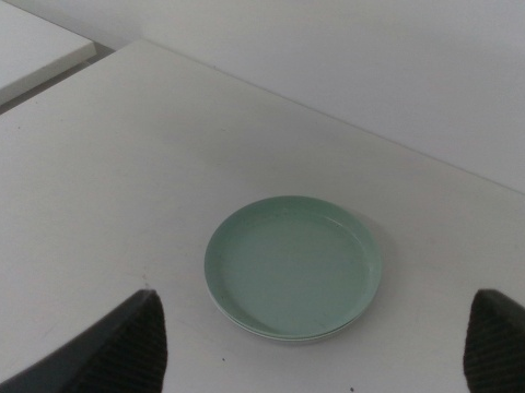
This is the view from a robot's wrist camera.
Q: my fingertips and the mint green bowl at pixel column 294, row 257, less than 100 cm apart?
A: Yep
